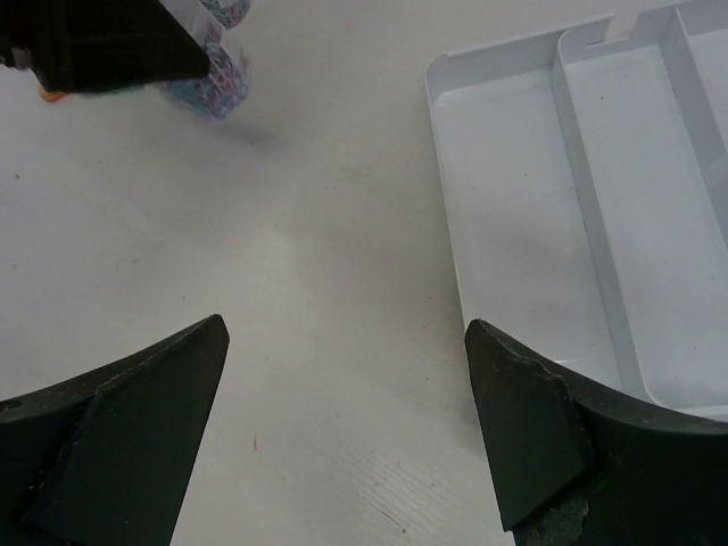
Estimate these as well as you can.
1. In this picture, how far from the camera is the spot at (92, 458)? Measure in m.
0.078 m.
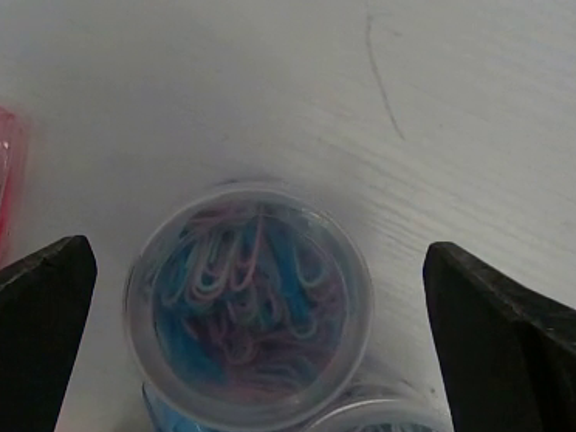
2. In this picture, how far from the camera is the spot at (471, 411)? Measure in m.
0.117 m.
